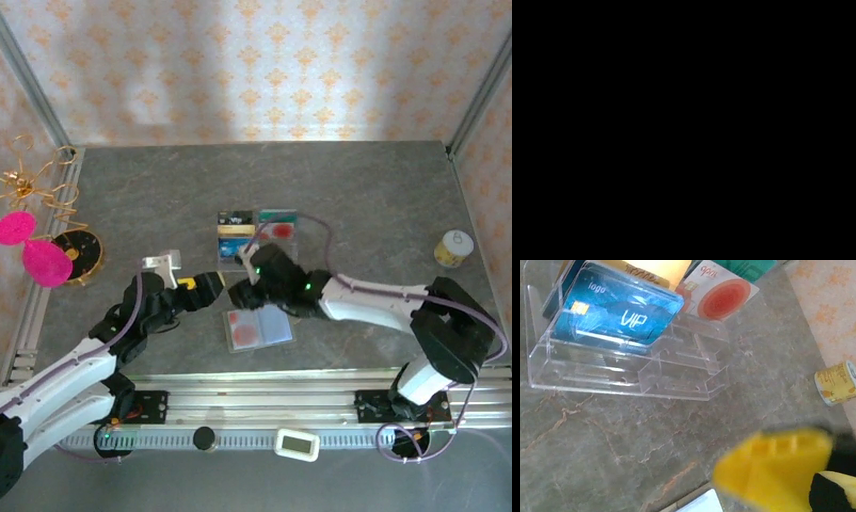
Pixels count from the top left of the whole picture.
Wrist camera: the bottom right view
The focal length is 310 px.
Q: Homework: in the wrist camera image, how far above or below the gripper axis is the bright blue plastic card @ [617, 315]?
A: up by 0.015m
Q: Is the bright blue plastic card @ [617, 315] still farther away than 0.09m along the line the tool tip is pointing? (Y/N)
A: Y
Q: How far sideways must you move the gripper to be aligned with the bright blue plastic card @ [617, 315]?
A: left by 0.031m
